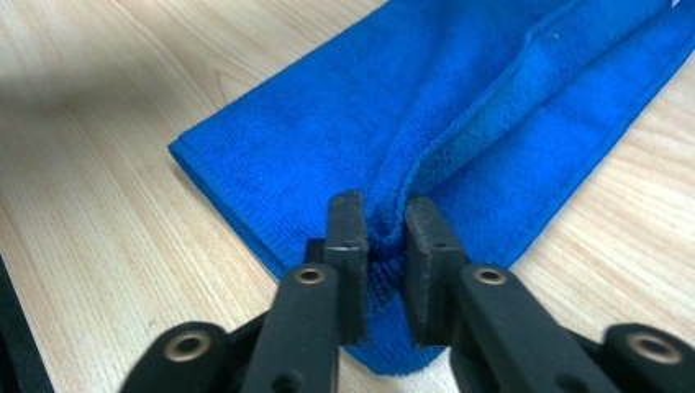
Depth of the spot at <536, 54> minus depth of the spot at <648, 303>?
Approx. 37mm.

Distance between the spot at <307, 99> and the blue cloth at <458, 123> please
Approx. 77mm.

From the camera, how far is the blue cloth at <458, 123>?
Approx. 138mm.

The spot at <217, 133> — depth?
Approx. 165mm.

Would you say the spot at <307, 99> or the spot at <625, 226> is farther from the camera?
The spot at <307, 99>.

